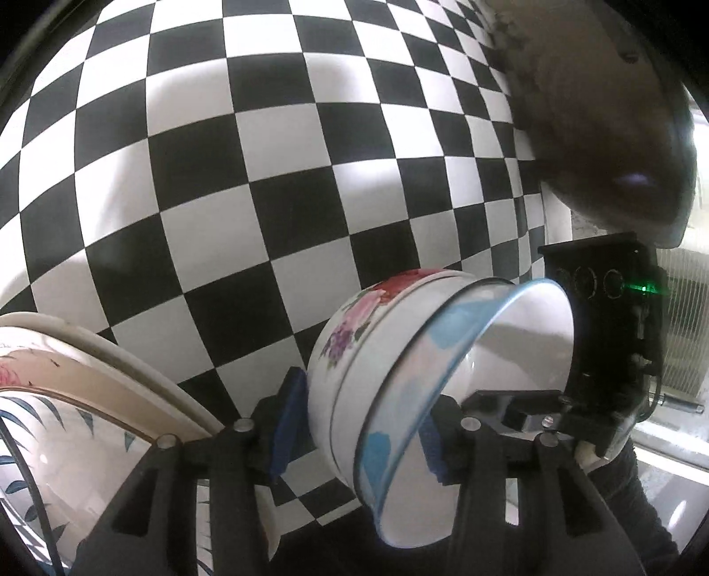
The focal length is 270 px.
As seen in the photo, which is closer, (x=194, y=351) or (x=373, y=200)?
(x=194, y=351)

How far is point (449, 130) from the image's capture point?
172mm

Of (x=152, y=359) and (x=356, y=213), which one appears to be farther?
(x=356, y=213)

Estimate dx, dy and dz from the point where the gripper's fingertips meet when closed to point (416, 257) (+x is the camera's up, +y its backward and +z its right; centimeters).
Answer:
(6.2, -4.4, 3.9)

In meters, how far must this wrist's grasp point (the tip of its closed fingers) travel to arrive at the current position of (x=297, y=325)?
0.039

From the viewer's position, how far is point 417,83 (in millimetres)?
148

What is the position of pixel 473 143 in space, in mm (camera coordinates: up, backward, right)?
(135, -188, 100)

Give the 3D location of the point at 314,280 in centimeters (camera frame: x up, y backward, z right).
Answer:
(1.0, -14.0, -2.3)

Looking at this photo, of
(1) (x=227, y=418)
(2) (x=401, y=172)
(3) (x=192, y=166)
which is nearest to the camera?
(3) (x=192, y=166)

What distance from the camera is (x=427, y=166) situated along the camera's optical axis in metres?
0.165

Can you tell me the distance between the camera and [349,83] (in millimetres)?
123

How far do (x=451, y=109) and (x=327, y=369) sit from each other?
21.4 cm

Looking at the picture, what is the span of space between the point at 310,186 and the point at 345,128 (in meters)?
0.042

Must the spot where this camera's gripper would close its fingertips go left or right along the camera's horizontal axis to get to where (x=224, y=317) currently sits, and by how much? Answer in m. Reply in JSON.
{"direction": "left", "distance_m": 0.064}

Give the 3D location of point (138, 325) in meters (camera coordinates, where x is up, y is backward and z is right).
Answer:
(-0.012, -0.095, -0.104)

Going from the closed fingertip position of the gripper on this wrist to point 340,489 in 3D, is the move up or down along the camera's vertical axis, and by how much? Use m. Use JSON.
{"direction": "down", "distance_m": 0.125}

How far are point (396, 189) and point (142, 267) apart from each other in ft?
0.482

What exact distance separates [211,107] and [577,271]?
0.760 ft

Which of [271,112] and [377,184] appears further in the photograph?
[377,184]

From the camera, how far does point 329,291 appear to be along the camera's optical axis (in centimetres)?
14.6

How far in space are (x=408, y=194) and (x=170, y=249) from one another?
0.140 metres

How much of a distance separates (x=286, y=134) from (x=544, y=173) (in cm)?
29.4

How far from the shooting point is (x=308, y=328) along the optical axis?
14.3cm

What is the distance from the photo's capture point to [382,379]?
89mm

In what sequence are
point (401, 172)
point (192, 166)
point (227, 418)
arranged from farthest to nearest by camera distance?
point (401, 172) → point (227, 418) → point (192, 166)

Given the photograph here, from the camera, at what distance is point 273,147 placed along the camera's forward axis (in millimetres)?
113

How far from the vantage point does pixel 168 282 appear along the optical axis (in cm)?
10.0
